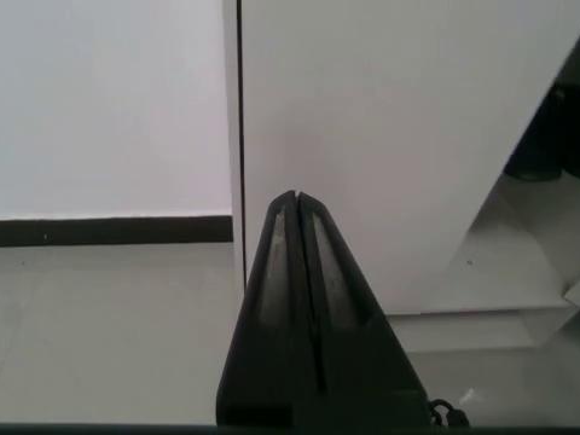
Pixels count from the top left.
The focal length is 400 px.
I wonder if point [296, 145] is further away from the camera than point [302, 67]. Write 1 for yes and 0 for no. 1
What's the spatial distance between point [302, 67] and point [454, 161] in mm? 190mm.
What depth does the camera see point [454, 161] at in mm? 407mm.
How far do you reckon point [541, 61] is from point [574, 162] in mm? 251mm.
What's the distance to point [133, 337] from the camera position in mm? 732mm.
